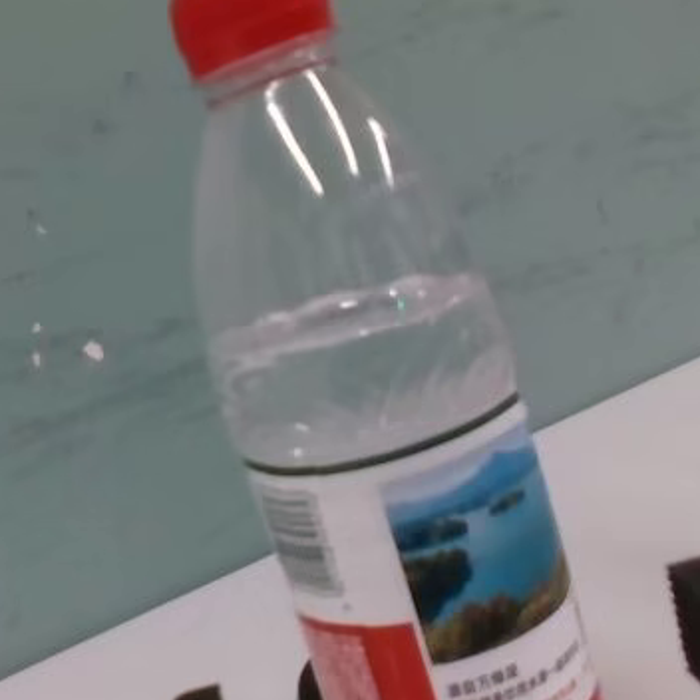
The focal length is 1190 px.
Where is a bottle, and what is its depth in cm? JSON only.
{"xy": [358, 350], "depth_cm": 23.5}
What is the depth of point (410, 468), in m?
0.239
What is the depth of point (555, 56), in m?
0.626
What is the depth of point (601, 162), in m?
0.646
